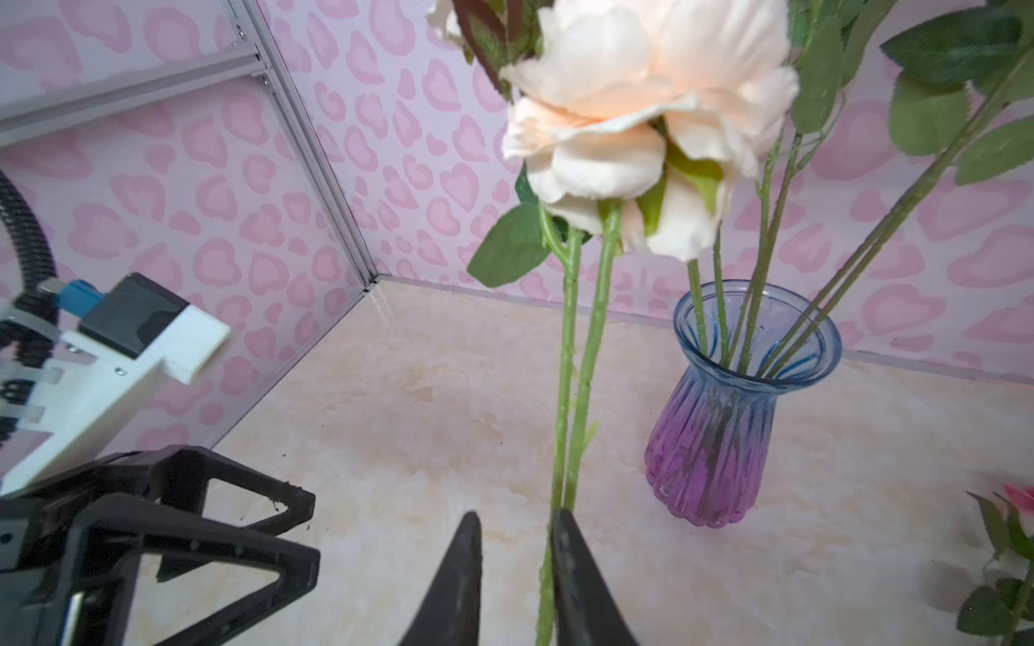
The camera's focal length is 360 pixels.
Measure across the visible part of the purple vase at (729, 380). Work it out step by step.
Physical span ≈ 22.3 cm
Edge pixels: (659, 499), (784, 289)
Span in pixels = √((784 - 659)² + (499 - 289)²) = 244 px
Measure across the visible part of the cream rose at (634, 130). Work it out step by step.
Physical span ≈ 6.0 cm
Edge pixels: (507, 130), (779, 130)
Span in pixels = 779 - 507 = 272 px
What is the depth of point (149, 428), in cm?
53.5
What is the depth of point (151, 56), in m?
0.471
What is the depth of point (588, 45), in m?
0.073
